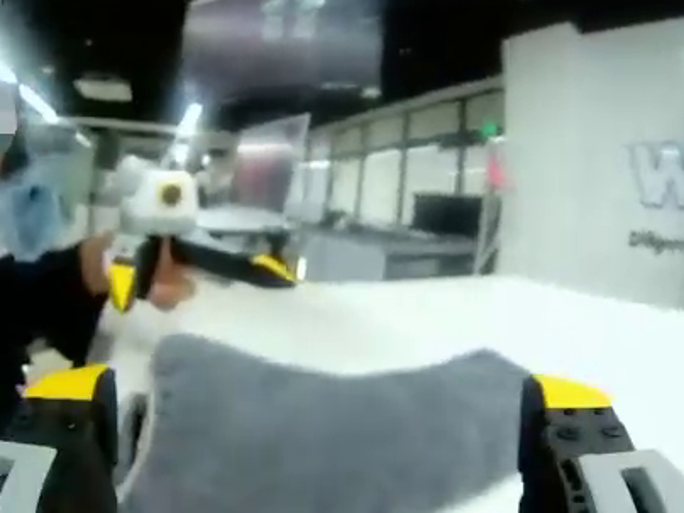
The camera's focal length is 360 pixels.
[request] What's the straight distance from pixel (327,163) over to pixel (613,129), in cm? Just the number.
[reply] 463
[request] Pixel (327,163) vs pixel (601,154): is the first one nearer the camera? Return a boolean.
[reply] False
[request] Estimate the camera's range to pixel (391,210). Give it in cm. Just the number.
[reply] 485
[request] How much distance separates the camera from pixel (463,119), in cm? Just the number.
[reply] 387
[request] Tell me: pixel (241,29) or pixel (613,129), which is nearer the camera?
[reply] pixel (241,29)
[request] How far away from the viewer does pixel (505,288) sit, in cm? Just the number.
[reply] 94
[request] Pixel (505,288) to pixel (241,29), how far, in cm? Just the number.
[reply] 100
